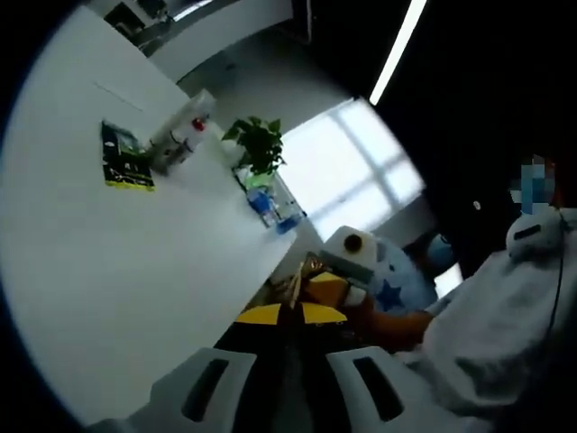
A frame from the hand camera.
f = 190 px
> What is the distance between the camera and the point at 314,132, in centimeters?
approximately 246.0 cm
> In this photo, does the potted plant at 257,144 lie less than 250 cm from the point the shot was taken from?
yes
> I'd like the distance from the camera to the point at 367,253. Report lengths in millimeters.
approximately 225 mm
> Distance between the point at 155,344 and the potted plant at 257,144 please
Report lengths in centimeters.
approximately 103.7 cm
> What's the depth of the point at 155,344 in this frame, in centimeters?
approximately 13.3 cm
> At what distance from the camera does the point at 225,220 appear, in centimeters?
approximately 54.2 cm
